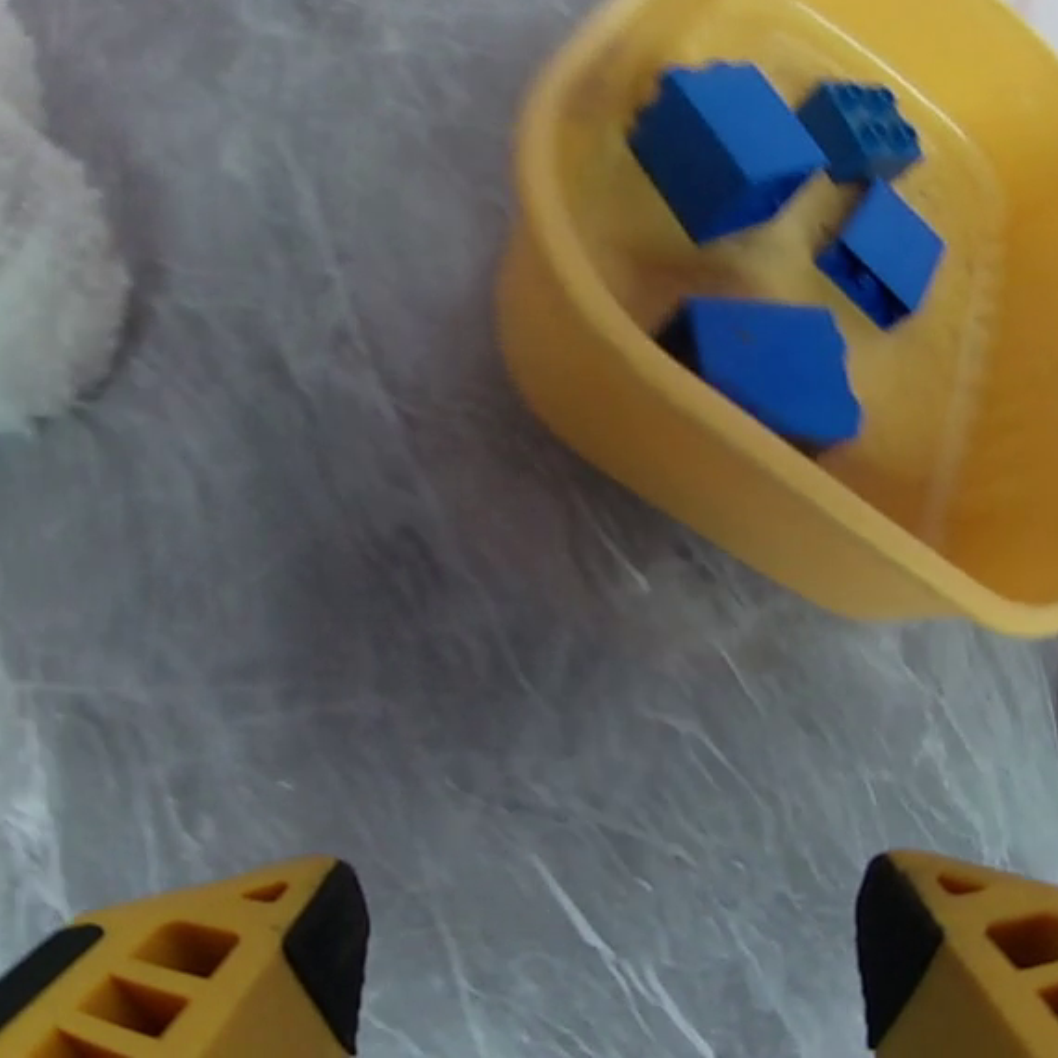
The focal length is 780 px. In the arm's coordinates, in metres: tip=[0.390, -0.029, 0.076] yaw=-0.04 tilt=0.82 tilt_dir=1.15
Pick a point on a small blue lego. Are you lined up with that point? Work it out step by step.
Small blue lego: at (882, 260)
Where the gripper would land if it went straight down: (499, 824)
Gap right in the image ≈ 0.101 m
Gap up in the image ≈ 0.150 m
Image right, in the arm's axes = (cos(yaw), sin(yaw)) = (cos(-0.04), sin(-0.04)) = (0.999, -0.040)
Image up, in the arm's axes = (-sin(yaw), cos(yaw)) = (0.040, 0.999)
Move = gap right · image right + gap up · image up = 0.101 · (0.999, -0.040) + 0.150 · (0.040, 0.999) = (0.107, 0.146) m
New position = tip + move = (0.390, -0.029) + (0.107, 0.146) = (0.497, 0.117) m
Length of the move = √(0.107² + 0.146²) = 0.181 m
Lined up (within 0.02 m)? 0.181 ≥ 0.02, so no
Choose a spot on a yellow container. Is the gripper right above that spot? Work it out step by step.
Yellow container: at (975, 503)
Where the gripper would land if it went straight down: (499, 824)
Gap right in the image ≈ 0.130 m
Gap up in the image ≈ 0.080 m
Image right, in the arm's axes = (cos(yaw), sin(yaw)) = (cos(-0.04), sin(-0.04)) = (0.999, -0.040)
Image up, in the arm's axes = (-sin(yaw), cos(yaw)) = (0.040, 0.999)
Move = gap right · image right + gap up · image up = 0.130 · (0.999, -0.040) + 0.080 · (0.040, 0.999) = (0.133, 0.075) m
New position = tip + move = (0.390, -0.029) + (0.133, 0.075) = (0.523, 0.046) m
Length of the move = √(0.133² + 0.075²) = 0.153 m
Lined up (within 0.02 m)? 0.153 ≥ 0.02, so no
